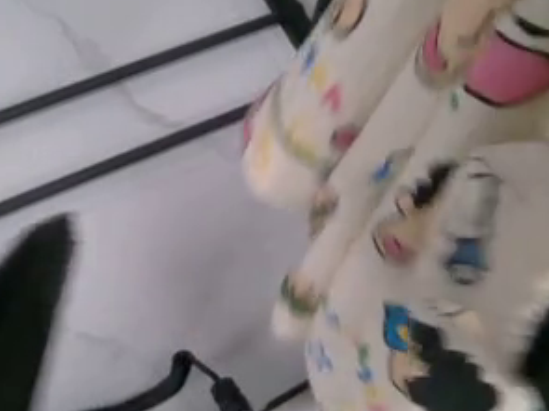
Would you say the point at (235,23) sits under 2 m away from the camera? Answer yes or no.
yes
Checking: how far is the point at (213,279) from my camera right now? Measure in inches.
about 33.0 in
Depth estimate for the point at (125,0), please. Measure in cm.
about 101.9 cm
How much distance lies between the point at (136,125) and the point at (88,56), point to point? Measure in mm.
about 148 mm
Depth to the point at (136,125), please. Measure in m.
about 0.925 m
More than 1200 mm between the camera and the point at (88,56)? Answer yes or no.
no
